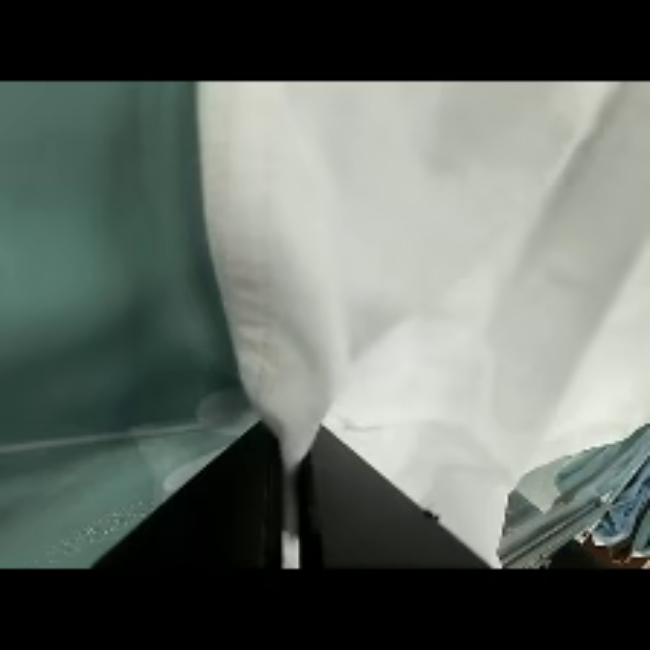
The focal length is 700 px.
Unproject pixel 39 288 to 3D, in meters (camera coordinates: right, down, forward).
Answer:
(-0.043, -0.008, 0.113)

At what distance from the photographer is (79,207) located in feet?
0.363

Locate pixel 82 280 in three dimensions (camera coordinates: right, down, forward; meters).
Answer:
(-0.037, -0.009, 0.117)

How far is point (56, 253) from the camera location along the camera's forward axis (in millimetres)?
112

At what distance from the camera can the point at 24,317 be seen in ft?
0.376

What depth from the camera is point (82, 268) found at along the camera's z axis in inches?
4.57

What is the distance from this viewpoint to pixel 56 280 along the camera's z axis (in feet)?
0.375

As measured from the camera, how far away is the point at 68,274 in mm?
115

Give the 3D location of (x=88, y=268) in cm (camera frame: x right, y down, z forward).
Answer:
(-3.6, -1.1, 11.7)

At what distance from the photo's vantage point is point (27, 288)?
112mm

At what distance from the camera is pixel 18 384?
4.76 inches

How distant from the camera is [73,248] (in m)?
0.113
